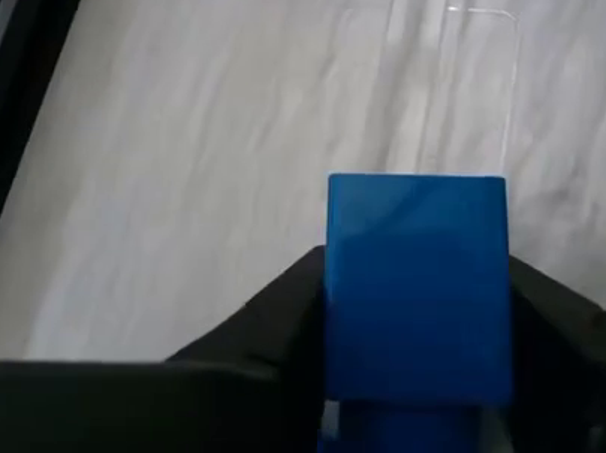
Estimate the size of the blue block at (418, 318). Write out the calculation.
True size ≈ 3.8 cm
Endpoints: (418, 177), (418, 405)
Apparent size = 405 - 177 = 228 px
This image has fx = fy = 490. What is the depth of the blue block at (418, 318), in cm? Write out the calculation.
Distance = focal length × true size / apparent size = 490 × 3.8 / 228 = 8.2 cm
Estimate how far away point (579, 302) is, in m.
0.08
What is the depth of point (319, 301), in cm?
8.1
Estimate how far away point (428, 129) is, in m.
0.12
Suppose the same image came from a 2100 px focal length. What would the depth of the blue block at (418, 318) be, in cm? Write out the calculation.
Distance = focal length × true size / apparent size = 2100 × 3.8 / 228 = 35.0 cm
